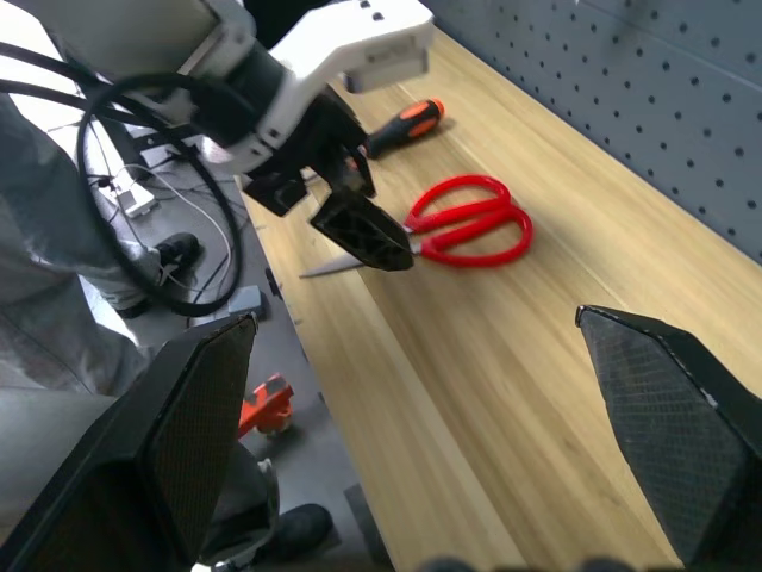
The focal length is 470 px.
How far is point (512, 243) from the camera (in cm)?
33.3
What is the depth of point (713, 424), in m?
0.064
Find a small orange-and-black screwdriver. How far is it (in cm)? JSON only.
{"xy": [400, 128], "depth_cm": 40.3}
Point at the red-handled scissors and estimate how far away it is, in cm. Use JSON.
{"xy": [469, 232], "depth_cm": 33.5}
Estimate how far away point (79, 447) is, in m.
0.062
